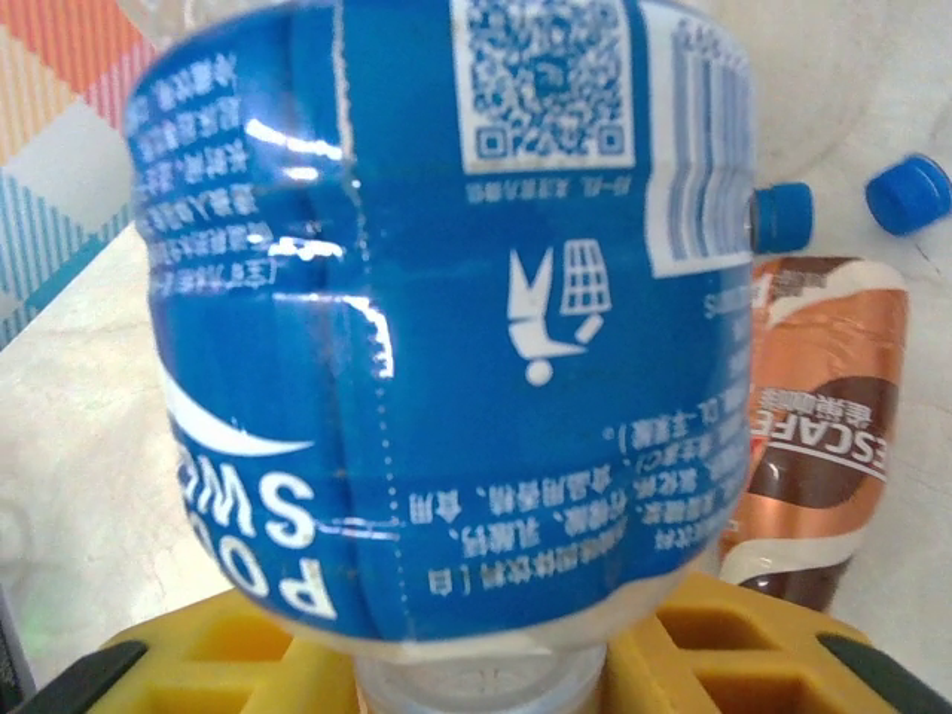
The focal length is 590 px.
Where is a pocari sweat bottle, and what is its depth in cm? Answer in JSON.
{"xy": [432, 298], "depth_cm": 4.6}
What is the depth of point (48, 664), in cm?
32.2
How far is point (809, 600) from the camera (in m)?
0.187
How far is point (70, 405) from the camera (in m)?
0.421
